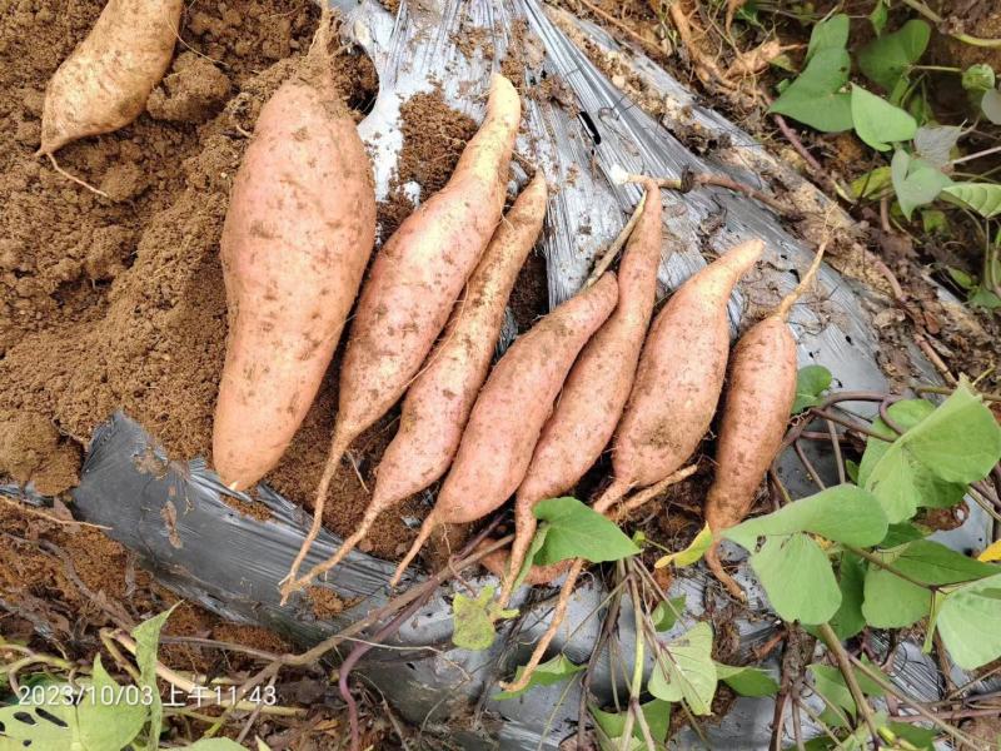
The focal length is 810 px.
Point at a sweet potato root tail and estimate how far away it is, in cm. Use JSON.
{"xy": [317, 513], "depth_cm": 47.3}
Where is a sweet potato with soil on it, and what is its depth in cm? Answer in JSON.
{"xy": [418, 288], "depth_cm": 47.7}
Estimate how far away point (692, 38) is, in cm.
69.0
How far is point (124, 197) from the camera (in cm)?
54.0
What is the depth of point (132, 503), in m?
0.512
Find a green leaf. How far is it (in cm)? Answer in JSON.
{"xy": [820, 518], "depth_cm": 40.6}
